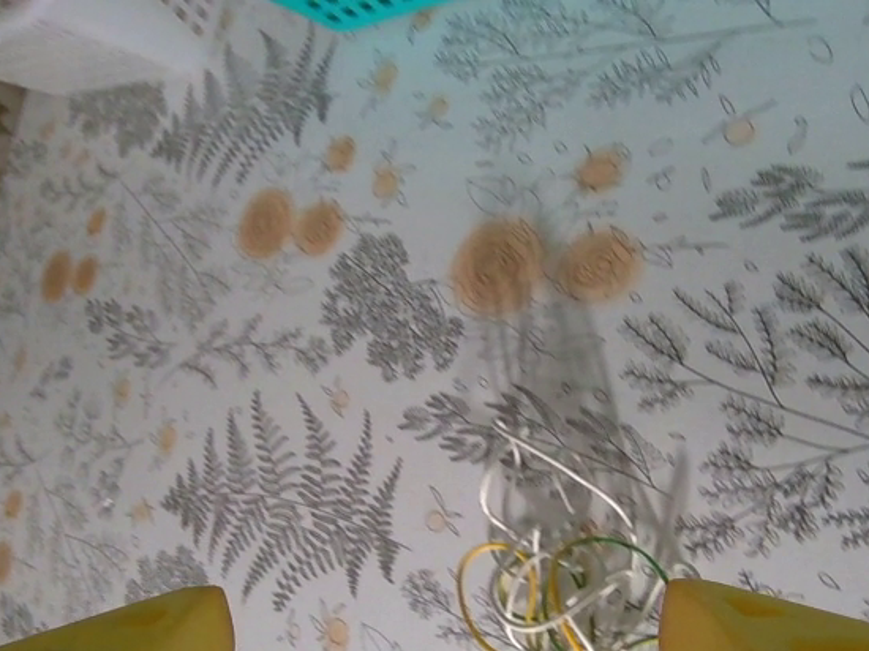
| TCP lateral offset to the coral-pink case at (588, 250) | Not in the image. |
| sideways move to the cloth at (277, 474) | Left: 7.7 cm. |
